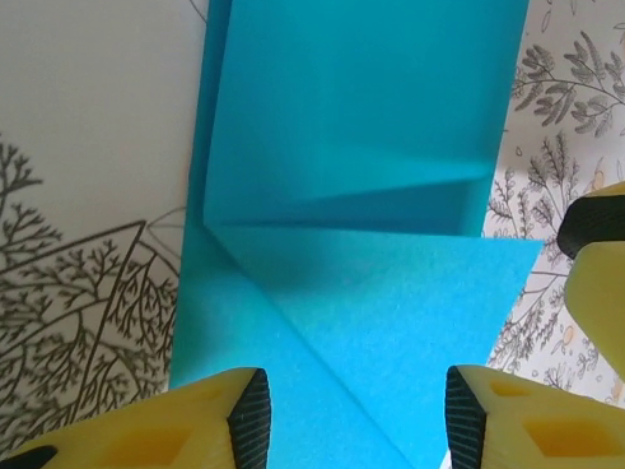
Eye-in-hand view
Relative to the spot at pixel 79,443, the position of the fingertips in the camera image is higher.
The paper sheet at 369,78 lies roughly 6.8 cm from the fingertips.
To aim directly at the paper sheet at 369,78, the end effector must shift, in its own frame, up.
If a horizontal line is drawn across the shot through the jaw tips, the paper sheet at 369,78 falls above it.
